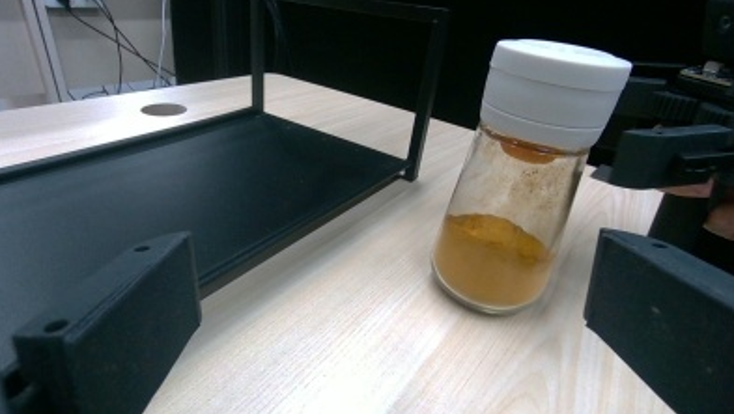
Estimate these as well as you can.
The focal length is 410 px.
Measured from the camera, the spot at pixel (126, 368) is 6.0 cm away.
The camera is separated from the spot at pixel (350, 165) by 28.7 cm.
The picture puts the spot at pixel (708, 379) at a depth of 6.1 cm.
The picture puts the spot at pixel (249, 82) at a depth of 50.8 cm.
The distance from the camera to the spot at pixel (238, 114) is 34.7 cm.
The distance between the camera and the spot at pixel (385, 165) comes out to 29.3 cm.
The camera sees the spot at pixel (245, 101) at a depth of 43.6 cm.
